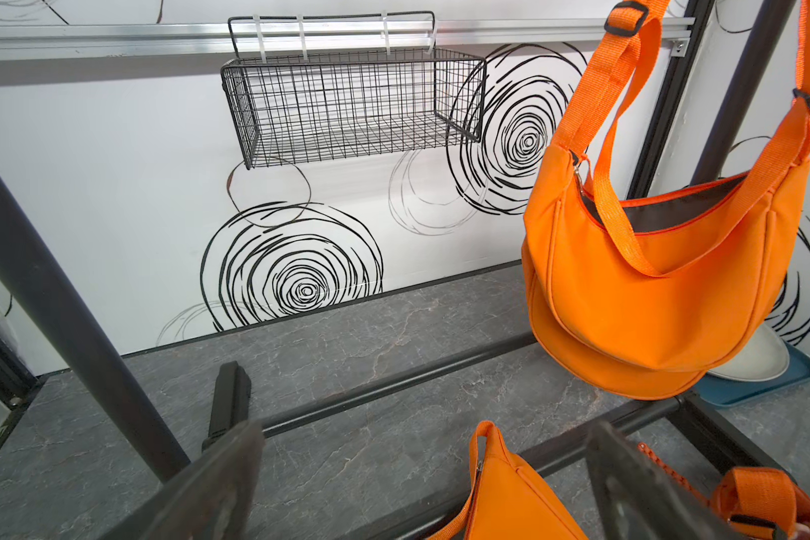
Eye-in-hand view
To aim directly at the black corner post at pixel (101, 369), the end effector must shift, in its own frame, down.
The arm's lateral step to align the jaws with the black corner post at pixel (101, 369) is 0.209 metres left.
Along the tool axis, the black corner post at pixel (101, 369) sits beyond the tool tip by 0.097 metres.
